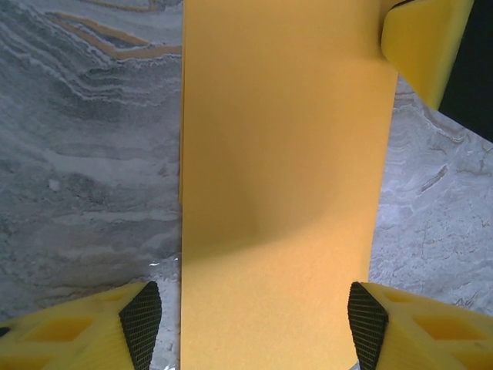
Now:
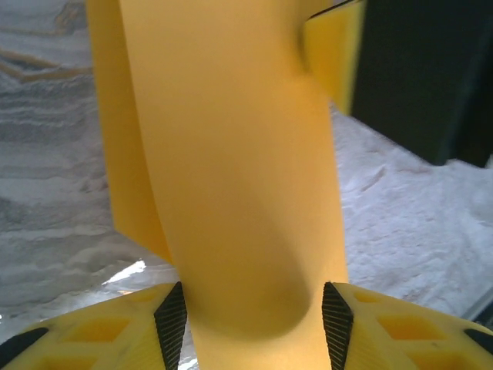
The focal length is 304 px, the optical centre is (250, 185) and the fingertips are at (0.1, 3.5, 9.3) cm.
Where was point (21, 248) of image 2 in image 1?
[101, 229]
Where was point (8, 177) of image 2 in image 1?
[94, 156]
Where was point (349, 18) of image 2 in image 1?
[457, 3]
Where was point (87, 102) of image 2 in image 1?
[171, 82]
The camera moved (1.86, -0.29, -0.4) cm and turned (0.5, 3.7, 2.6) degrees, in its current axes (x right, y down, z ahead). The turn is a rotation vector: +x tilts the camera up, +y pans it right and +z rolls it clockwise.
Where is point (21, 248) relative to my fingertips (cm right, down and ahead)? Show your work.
Match in image 1: (101, 229)
Lens distortion: small
With the camera's turn undone = (101, 229) rotated by (-0.5, -3.7, -2.6) degrees = (78, 241)
Parallax in x = 78 - 21 = 57 px
Pixels from centre = 78 - 250 = -172 px
Depth = (focal length · move right - pixels from centre · move ahead) / parallax = (304 · 1.86 - (-172) · (-0.4)) / 57 = (565.44 - 68.8) / 57 = 496.64 / 57 = 8.7 cm
Right of the camera = (x - centre x) · depth / focal length = (21 - 250) · 8.7 / 304 = -6.6 cm
Down from the camera = (y - centre y) · depth / focal length = (248 - 185) · 8.7 / 304 = 1.8 cm
Offset = (right, down, depth) - fingertips = (-6.6, 1.8, 8.7) - (0.1, 3.5, 9.3) = (-6.7, -1.7, -0.6) cm
Between the fingers? no
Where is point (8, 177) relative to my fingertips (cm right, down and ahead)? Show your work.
Match in image 1: (94, 156)
Lens distortion: small
With the camera's turn undone = (94, 156) rotated by (-0.5, -3.7, -2.6) degrees = (67, 165)
Parallax in x = 67 - 8 = 59 px
Pixels from centre = 67 - 250 = -183 px
Depth = (focal length · move right - pixels from centre · move ahead) / parallax = (304 · 1.86 - (-183) · (-0.4)) / 59 = (565.44 - 73.2) / 59 = 492.24 / 59 = 8.3 cm
Right of the camera ≈ -6.8 cm
Down from the camera ≈ -0.2 cm
Offset = (right, down, depth) - fingertips = (-6.8, -0.2, 8.3) - (0.1, 3.5, 9.3) = (-6.9, -3.7, -1.0) cm
Between the fingers? no
